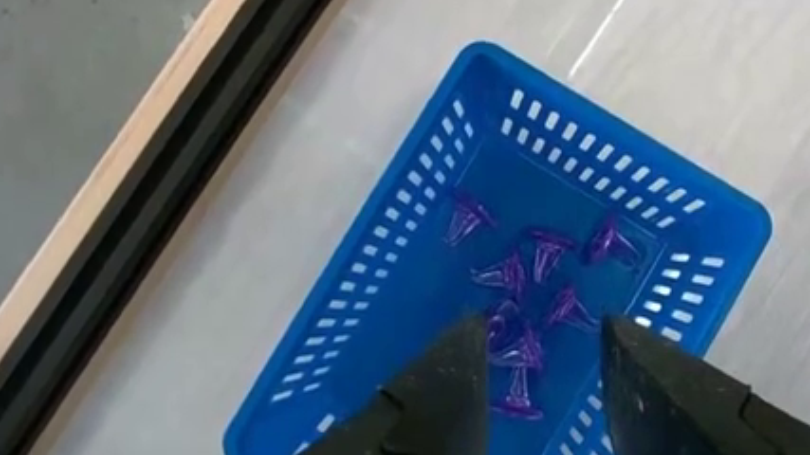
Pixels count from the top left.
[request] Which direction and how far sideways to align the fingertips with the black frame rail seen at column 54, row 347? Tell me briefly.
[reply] 17.7 cm left or so.
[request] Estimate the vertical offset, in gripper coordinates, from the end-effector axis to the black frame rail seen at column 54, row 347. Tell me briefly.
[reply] Go 6.5 cm down.
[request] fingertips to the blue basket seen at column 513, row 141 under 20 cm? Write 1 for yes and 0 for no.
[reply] 1
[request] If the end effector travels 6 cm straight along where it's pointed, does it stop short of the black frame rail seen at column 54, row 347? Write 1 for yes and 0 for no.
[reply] 1
